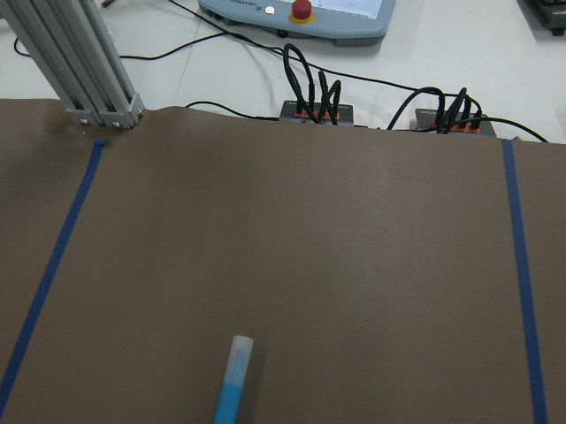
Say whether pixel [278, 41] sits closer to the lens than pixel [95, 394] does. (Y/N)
N
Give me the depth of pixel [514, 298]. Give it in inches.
13.1 inches
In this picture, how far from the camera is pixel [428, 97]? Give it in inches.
22.5 inches
